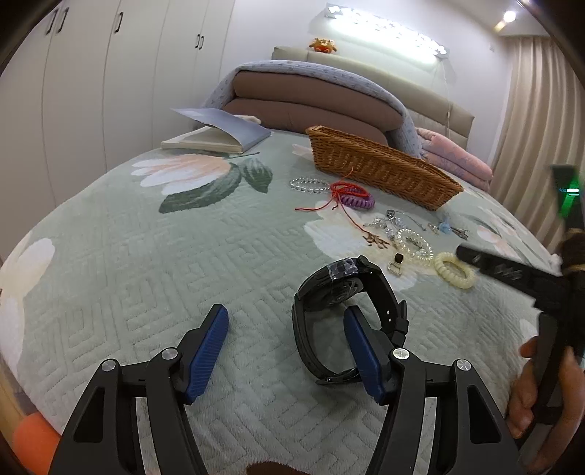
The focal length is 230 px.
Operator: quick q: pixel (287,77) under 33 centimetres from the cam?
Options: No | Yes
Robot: No
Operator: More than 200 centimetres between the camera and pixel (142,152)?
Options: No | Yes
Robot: No
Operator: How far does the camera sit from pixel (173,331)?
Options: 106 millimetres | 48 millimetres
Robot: 106 millimetres
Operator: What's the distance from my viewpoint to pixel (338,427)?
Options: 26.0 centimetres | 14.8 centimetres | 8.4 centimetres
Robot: 8.4 centimetres
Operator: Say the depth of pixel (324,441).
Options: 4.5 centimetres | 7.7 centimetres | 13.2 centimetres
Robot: 7.7 centimetres
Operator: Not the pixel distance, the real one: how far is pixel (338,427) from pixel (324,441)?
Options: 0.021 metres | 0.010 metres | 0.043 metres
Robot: 0.010 metres
